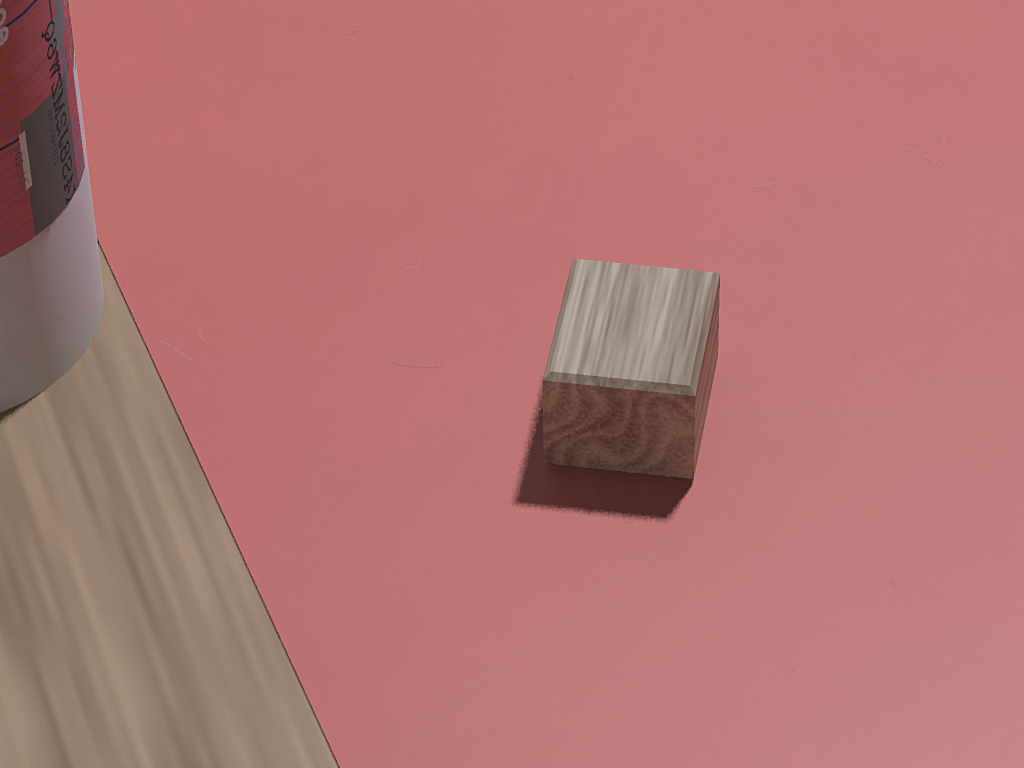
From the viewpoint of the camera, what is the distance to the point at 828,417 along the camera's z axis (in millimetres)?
769

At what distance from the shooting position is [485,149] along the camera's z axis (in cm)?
83.6

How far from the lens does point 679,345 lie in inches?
29.46

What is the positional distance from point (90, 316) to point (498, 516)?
10.3cm

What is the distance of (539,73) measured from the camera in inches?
33.72

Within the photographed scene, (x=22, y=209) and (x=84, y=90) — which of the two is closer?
(x=22, y=209)

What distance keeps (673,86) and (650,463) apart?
0.130 metres

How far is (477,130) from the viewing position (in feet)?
2.761

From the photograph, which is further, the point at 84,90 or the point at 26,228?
the point at 84,90

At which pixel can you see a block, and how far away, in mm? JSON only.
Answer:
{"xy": [631, 368], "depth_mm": 743}

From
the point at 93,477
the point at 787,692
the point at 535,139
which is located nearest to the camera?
the point at 787,692

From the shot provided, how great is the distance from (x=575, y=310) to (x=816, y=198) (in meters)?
0.088

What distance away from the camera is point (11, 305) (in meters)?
0.760

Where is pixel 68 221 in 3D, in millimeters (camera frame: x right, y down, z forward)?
(-91, -33, 765)

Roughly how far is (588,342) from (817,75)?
134 mm

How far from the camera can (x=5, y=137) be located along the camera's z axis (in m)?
0.734

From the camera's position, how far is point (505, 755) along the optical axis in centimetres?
70.2

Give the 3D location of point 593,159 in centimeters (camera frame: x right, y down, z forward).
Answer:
(1.8, -5.0, 83.3)
